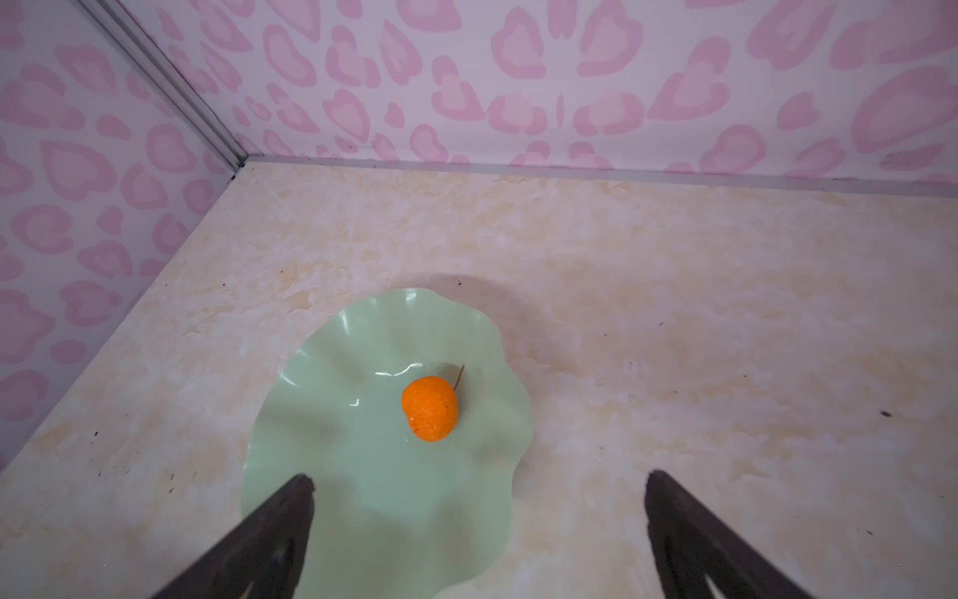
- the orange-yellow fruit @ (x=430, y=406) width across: 4.1 cm
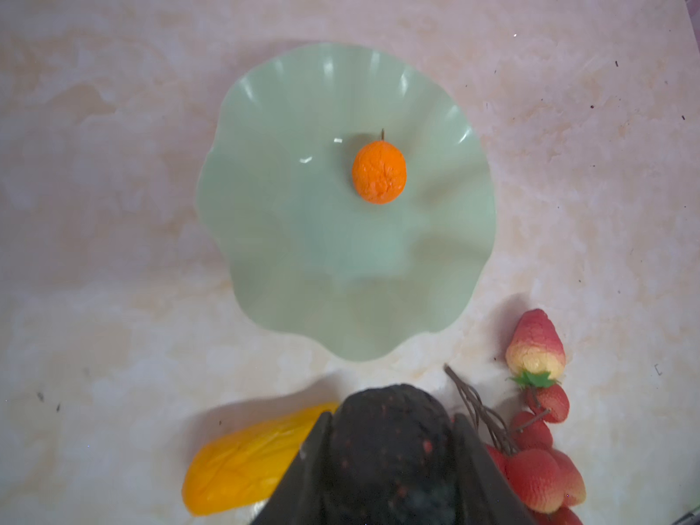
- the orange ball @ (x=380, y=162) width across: 4.6 cm
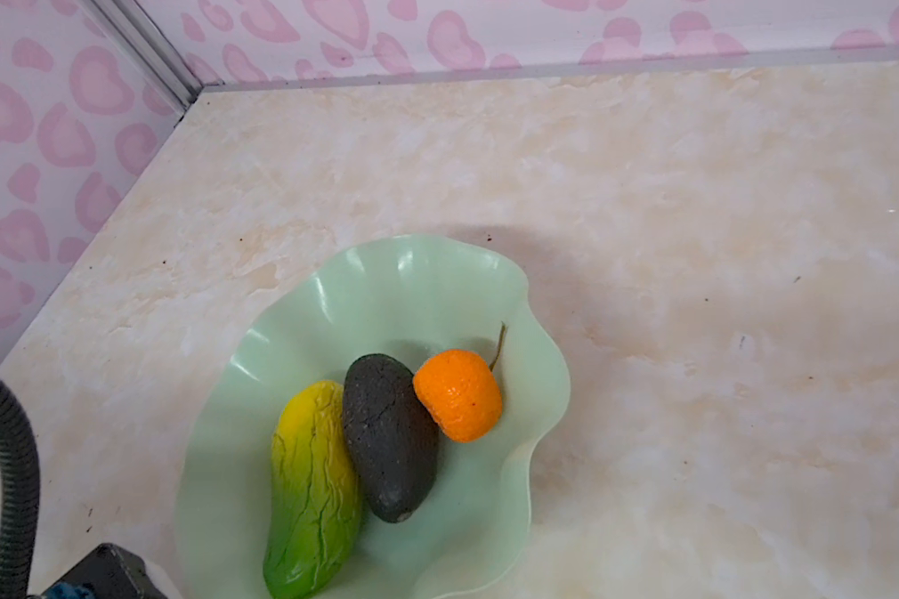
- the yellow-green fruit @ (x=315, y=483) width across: 4.7 cm
